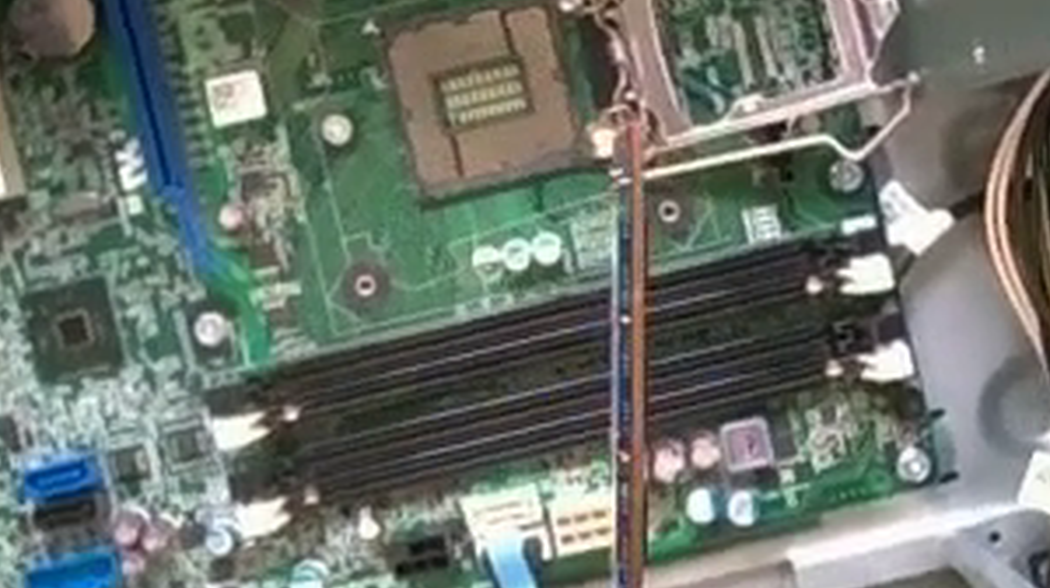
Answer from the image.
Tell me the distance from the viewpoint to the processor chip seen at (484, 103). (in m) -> Its depth is about 0.332 m.
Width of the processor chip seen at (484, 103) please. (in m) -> 0.039 m wide.
